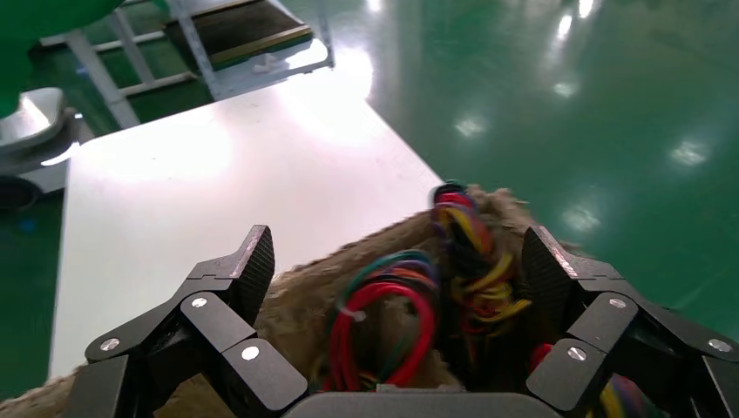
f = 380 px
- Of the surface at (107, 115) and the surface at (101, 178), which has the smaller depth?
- the surface at (101, 178)
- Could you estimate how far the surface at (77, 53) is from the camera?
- approximately 1.13 meters
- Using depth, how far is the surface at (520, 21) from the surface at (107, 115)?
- approximately 2.54 meters
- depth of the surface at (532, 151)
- approximately 1.61 meters
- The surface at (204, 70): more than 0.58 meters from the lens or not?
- yes
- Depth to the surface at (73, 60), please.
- approximately 2.71 meters
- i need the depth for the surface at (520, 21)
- approximately 2.42 meters
